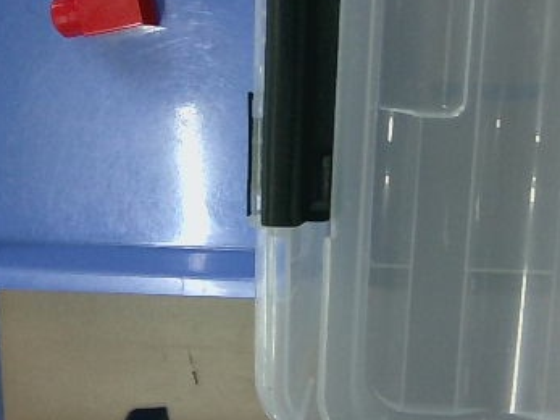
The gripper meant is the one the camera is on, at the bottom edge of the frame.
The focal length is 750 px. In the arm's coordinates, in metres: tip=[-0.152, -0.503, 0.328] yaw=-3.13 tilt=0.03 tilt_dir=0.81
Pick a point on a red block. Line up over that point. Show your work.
Red block: at (110, 4)
Where the gripper would land: (376, 168)
Offset right in the image ≈ -0.158 m
Offset up in the image ≈ 0.106 m
Image right, in the arm's axes = (cos(yaw), sin(yaw)) = (cos(-3.13), sin(-3.13)) = (-1.000, -0.012)
Image up, in the arm's axes = (-sin(yaw), cos(yaw)) = (0.012, -1.000)
Move = offset right × image right + offset up × image up = -0.158 × (-1.000, -0.012) + 0.106 × (0.012, -1.000) = (0.159, -0.104) m
New position = tip + move = (-0.152, -0.503) + (0.159, -0.104) = (0.007, -0.607) m
Length of the move = √(0.159² + (-0.104)²) = 0.190 m
Lined up before moving (within 0.02 m)? 0.190 ≥ 0.02, so no
